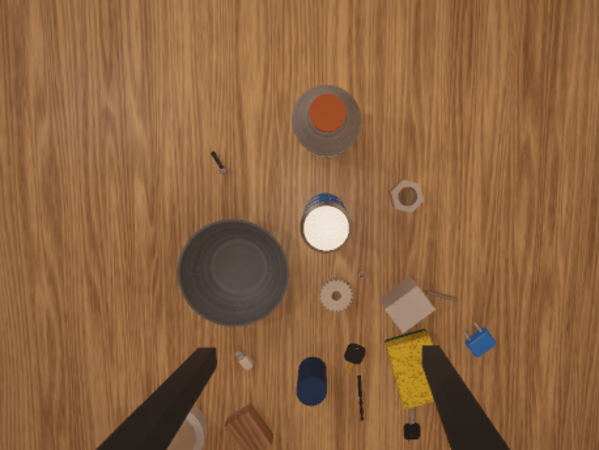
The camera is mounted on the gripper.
<question>Please compare the gear @ (335, 301) and the bottle @ (326, 121) and say which is nearer to the camera.</question>
<answer>The bottle</answer>
<question>Quick one: depth of the point at (225, 272)?</question>
<answer>22.1 inches</answer>
<question>What distance is there between the point at (557, 353) and the nut @ (412, 203)?</question>
<answer>12.0 inches</answer>
